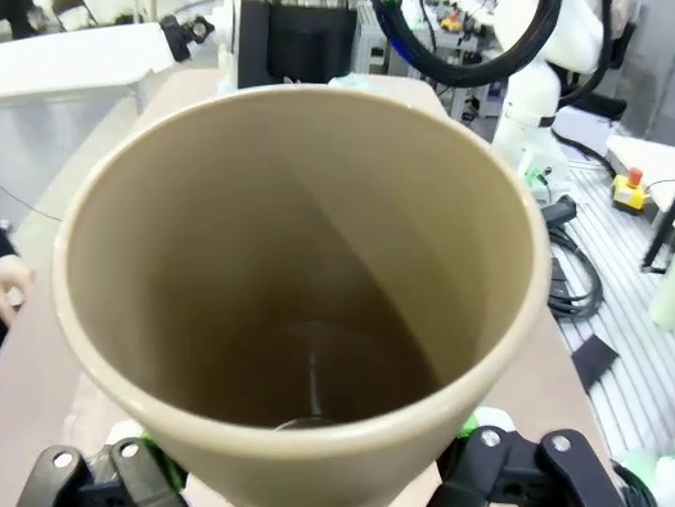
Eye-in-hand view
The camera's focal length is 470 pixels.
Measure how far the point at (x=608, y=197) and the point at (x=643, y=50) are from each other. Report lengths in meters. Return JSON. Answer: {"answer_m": 3.157}
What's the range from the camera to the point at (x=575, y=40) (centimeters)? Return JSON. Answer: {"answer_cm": 74.2}
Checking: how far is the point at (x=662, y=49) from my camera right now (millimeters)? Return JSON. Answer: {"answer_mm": 2837}
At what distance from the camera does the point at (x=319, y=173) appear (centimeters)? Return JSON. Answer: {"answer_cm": 12.8}
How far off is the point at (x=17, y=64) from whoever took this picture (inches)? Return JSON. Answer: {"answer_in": 43.7}
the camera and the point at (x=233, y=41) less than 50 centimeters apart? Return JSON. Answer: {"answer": true}
